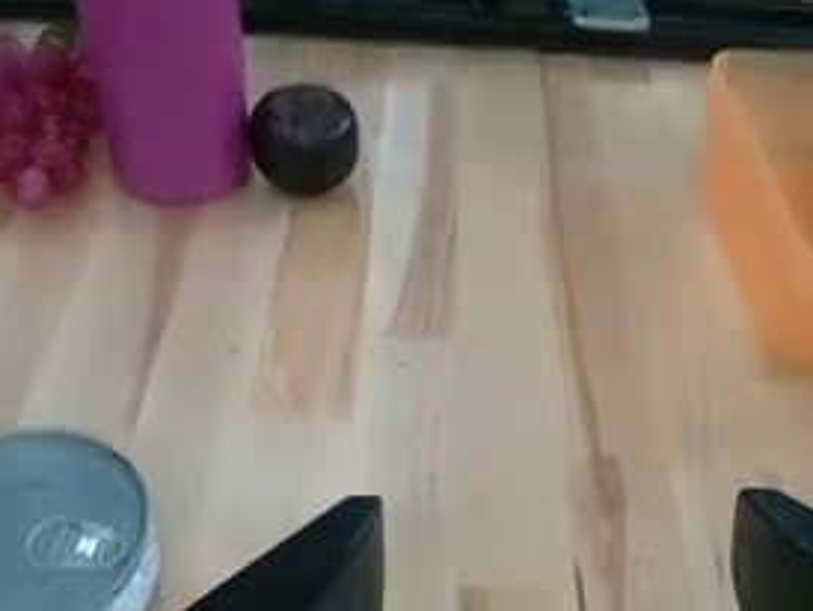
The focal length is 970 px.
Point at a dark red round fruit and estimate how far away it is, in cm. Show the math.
Location: (304, 126)
Edges: (304, 84), (304, 194)
Apparent span = 194 - 84 = 110 px
True span ~ 5.5 cm
Depth = focal length * true span / apparent span = 970 * 5.5 / 110 = 48.5 cm
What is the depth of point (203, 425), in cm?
39.3
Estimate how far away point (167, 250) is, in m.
0.468
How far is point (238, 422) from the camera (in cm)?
39.6
